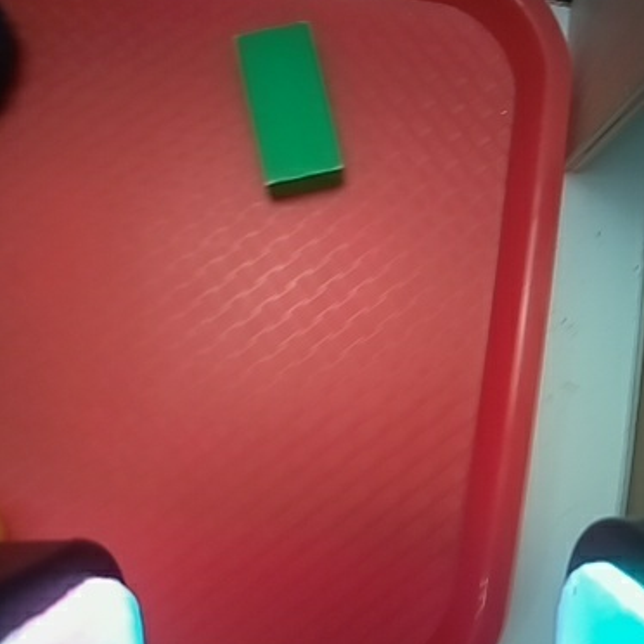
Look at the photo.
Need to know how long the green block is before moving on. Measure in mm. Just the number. 67
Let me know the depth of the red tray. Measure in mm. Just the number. 212
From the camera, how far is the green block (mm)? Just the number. 223
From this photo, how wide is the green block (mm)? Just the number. 32
